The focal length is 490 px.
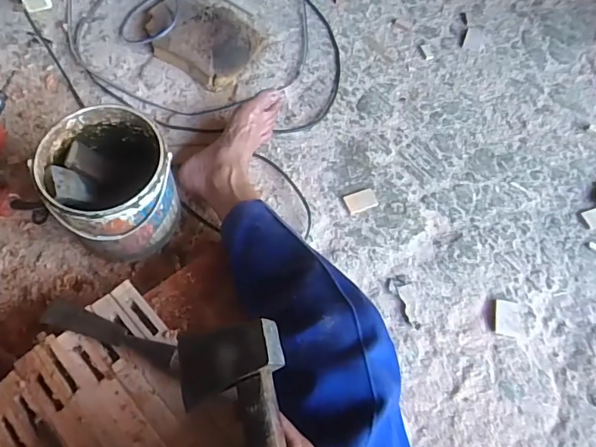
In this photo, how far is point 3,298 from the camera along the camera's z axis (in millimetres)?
734

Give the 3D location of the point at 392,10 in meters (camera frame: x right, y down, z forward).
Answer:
(0.205, -0.469, 1.087)

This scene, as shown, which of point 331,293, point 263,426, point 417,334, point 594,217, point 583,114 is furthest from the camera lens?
point 583,114

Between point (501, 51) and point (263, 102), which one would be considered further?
point (501, 51)

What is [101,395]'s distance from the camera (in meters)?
0.573

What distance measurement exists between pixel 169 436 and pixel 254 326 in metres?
0.207

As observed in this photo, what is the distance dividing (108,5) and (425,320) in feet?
2.940

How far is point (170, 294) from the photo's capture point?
70.3cm

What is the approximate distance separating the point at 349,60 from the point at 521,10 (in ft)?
1.382

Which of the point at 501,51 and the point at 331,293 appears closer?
the point at 331,293

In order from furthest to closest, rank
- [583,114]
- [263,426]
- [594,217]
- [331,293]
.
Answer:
[583,114], [594,217], [331,293], [263,426]

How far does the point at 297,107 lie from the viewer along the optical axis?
37.75 inches

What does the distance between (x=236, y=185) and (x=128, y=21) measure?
0.504 meters

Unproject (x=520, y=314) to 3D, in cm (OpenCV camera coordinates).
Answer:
(35.5, 14.5, 82.2)

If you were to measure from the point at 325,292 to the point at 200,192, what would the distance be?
1.124 feet

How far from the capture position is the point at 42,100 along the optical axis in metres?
0.893

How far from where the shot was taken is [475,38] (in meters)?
1.072

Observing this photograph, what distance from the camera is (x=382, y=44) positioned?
104.2 cm

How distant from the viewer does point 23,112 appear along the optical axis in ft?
2.879

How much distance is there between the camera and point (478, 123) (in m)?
0.977

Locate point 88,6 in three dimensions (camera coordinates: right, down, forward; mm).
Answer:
(-453, -467, 1002)

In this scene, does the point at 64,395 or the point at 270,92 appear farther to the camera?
the point at 270,92

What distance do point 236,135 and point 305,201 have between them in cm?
16.5
